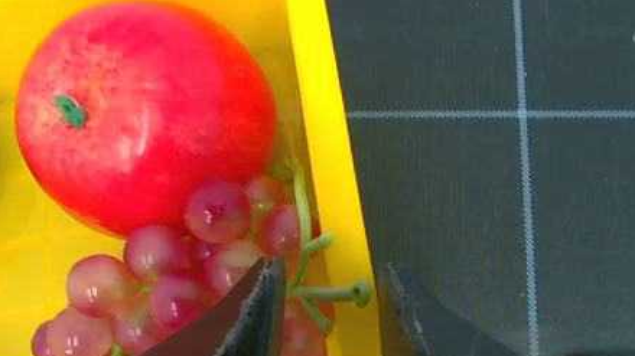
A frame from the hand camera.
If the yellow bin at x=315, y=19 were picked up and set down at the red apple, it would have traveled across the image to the left.
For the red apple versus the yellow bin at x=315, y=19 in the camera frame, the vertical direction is down.
